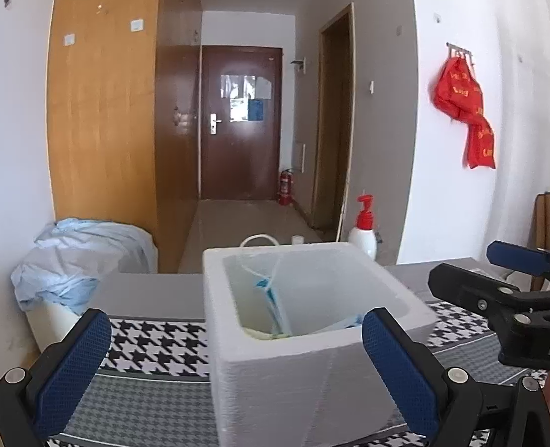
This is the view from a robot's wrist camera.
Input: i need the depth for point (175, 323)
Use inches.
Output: ~17.2 inches
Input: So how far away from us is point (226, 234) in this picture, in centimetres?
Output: ~283.7 centimetres
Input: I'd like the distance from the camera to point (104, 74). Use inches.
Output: ~44.4 inches
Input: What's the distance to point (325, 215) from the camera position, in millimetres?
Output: ~3032 millimetres
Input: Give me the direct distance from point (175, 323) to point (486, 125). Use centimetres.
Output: ~174.8 centimetres
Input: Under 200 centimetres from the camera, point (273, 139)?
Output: No
